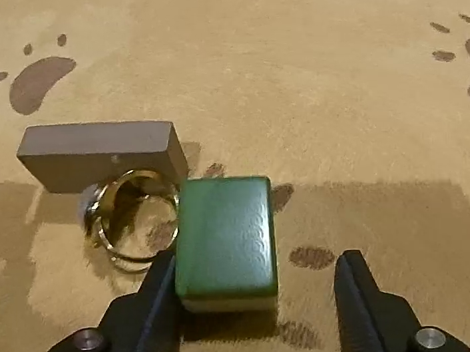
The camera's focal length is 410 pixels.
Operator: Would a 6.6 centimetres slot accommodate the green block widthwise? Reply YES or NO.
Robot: YES
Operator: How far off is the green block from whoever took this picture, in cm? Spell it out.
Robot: Eleven centimetres
